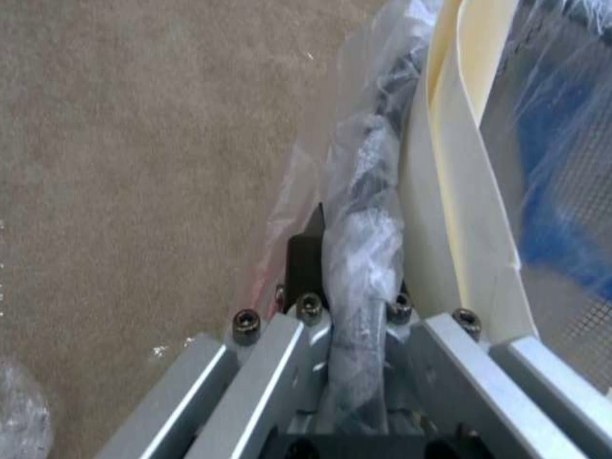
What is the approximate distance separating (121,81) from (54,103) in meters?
0.094

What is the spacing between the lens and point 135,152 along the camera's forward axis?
1.533 ft

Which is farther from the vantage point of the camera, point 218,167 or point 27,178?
point 218,167

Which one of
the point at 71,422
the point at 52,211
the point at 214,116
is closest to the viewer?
the point at 71,422

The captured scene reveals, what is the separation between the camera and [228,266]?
474 millimetres

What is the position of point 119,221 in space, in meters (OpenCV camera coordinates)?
(-0.255, -0.009, 0.427)

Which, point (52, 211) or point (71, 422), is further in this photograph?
point (52, 211)

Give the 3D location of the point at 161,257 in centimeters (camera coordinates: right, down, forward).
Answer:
(-20.1, 2.9, 43.5)

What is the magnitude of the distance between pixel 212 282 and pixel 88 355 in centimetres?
15.8

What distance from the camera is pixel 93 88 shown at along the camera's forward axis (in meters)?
0.473

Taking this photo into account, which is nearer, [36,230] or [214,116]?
[36,230]

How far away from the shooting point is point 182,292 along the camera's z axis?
433 mm

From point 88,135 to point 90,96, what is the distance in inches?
2.09

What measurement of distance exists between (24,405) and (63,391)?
0.166ft

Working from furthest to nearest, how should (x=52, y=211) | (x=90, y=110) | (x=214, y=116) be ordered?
(x=214, y=116), (x=90, y=110), (x=52, y=211)

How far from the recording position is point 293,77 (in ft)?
2.207

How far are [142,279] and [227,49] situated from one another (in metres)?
0.378

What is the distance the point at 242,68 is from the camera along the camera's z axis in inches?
24.19

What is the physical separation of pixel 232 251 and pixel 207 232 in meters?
0.043

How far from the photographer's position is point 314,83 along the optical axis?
703 millimetres

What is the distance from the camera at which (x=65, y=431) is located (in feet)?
1.101

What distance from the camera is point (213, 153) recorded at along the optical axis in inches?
20.61

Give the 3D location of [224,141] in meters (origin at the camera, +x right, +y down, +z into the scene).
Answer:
(-0.140, -0.114, 0.540)
